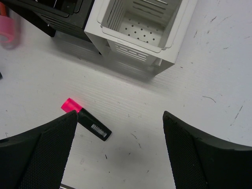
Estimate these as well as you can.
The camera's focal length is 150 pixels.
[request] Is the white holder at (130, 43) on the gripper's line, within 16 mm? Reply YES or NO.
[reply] NO.
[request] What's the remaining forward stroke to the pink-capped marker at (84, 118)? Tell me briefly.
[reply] Still 67 mm.
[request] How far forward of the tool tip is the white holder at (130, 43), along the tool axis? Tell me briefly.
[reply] 68 mm ahead.
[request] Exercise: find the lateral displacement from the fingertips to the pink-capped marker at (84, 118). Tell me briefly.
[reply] Just about 70 mm to the left.
